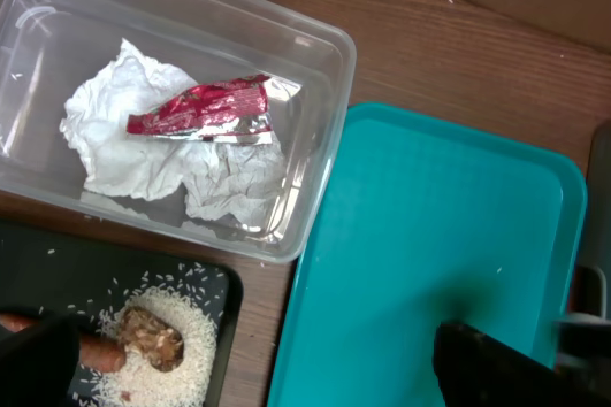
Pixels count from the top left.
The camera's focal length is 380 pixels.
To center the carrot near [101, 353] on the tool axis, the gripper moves 142 millimeters left and 202 millimeters down.
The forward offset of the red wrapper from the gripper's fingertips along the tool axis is 255 millimeters.
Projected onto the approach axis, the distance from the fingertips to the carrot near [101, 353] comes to 172 millimeters.
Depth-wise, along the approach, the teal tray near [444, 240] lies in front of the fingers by 275 millimeters.
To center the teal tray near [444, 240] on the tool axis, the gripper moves 203 millimeters right and 144 millimeters down.
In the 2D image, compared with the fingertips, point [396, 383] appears lower.
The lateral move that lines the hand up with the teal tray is 203 millimeters right.
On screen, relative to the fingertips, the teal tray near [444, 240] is higher.
